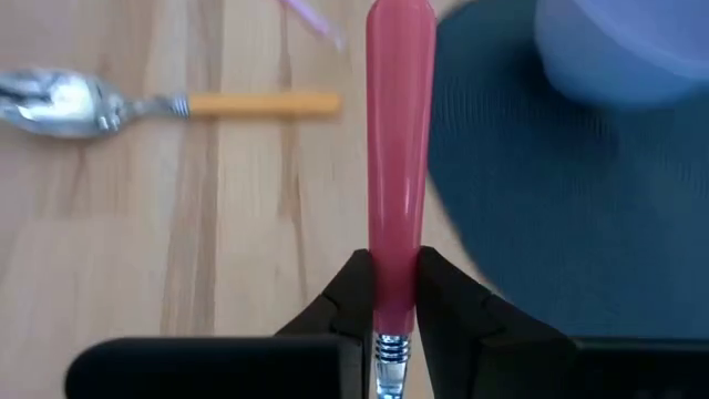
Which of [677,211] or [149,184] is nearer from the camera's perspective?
[149,184]

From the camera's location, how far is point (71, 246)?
0.589ft

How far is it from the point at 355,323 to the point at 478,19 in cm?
34.1

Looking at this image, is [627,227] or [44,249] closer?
[44,249]

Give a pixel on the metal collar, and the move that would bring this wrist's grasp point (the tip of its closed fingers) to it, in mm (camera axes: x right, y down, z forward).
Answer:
(392,348), offset (0, 24, -6)

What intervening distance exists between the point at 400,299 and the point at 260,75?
20.5 cm

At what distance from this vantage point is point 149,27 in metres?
0.248

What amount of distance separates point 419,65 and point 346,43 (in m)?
0.217

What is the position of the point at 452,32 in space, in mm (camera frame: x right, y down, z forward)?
(83, -146, 310)

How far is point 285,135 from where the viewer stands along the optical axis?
0.767 feet

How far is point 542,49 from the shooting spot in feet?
0.930

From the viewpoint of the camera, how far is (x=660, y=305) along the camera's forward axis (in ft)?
0.770

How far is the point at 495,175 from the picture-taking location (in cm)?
25.2

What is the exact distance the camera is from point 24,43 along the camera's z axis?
223 millimetres

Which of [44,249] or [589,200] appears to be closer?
[44,249]

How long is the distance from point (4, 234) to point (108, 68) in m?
0.115

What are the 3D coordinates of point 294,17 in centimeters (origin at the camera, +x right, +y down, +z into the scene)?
(-5.0, -14.5, 28.1)

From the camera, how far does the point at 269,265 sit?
197 millimetres
